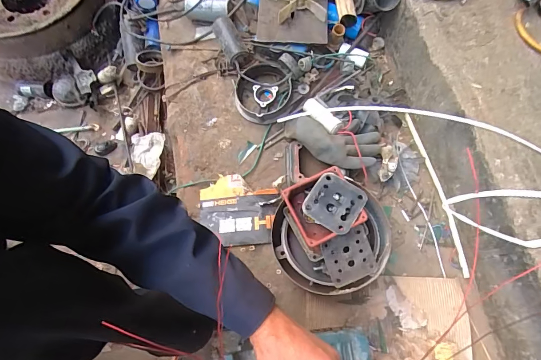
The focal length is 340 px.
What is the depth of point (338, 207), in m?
0.537
